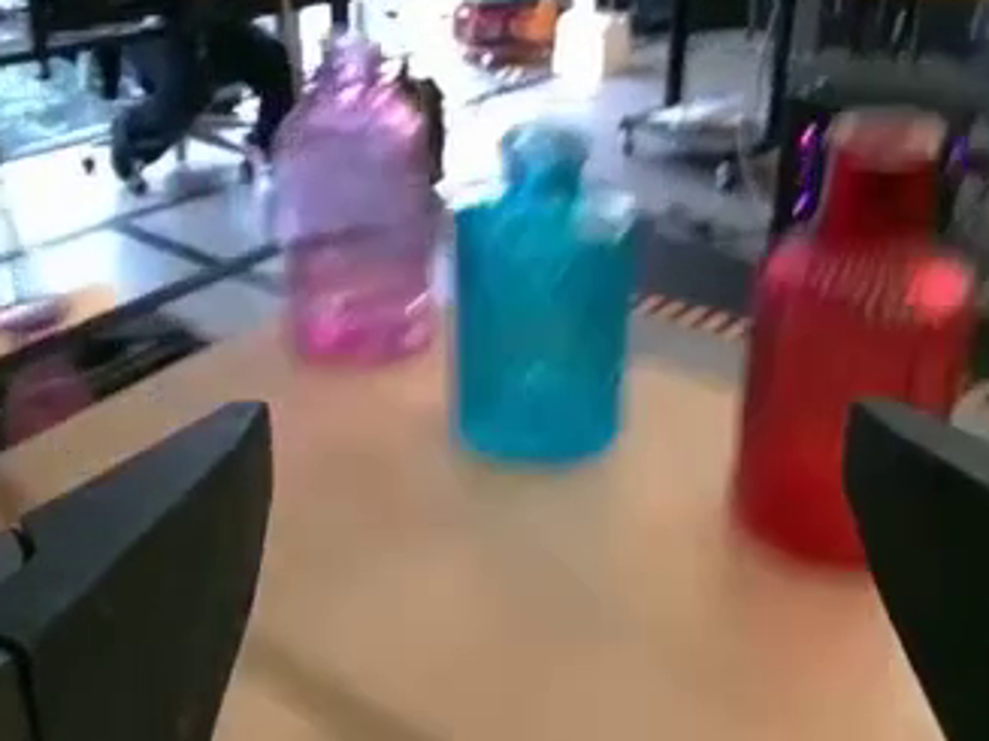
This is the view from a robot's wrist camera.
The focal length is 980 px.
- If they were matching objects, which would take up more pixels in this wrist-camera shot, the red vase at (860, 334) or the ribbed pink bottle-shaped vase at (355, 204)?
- the red vase
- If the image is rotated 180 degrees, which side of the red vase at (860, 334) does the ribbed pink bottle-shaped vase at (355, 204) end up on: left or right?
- right
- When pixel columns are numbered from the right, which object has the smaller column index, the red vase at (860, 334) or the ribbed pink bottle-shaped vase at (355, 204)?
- the red vase
